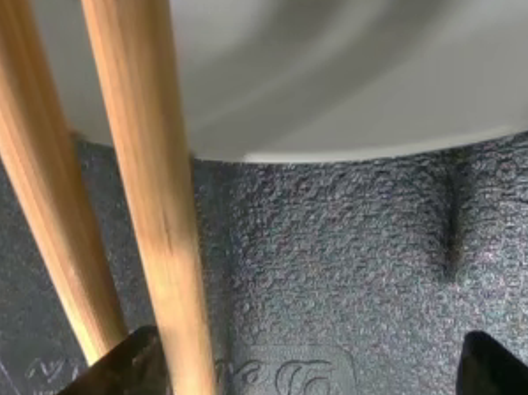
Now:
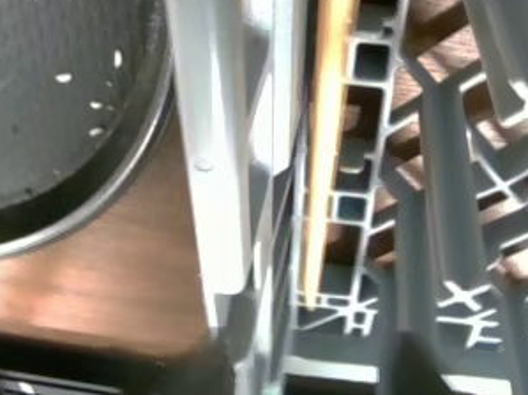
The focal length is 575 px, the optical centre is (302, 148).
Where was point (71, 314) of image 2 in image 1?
out of view
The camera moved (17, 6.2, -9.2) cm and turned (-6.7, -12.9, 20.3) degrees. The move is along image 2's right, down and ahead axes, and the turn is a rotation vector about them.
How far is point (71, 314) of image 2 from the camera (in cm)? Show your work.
In image 1: out of view, so can't triangulate
Depth ≈ 33.7 cm
